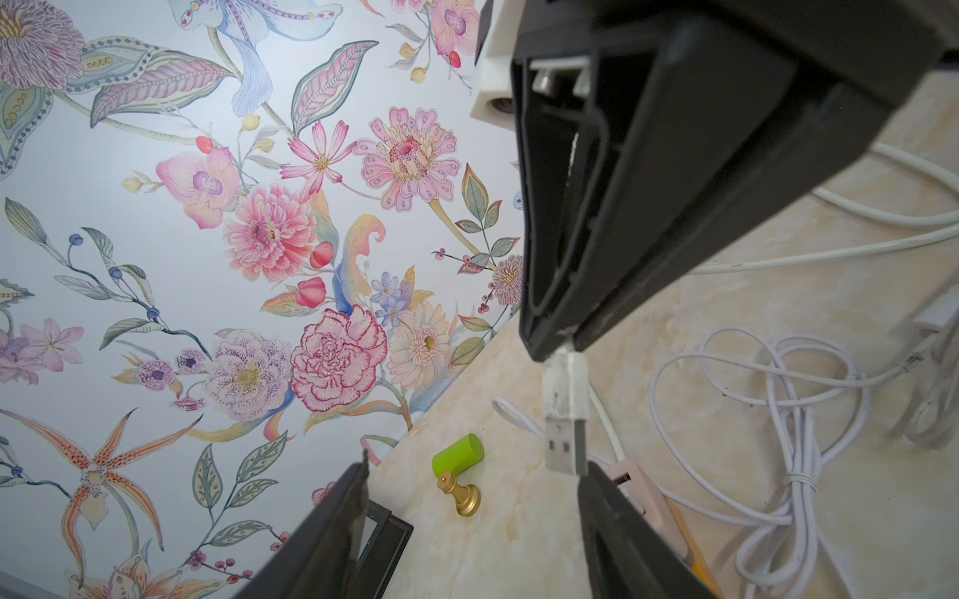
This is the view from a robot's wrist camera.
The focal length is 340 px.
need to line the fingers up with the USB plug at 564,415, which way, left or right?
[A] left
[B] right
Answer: B
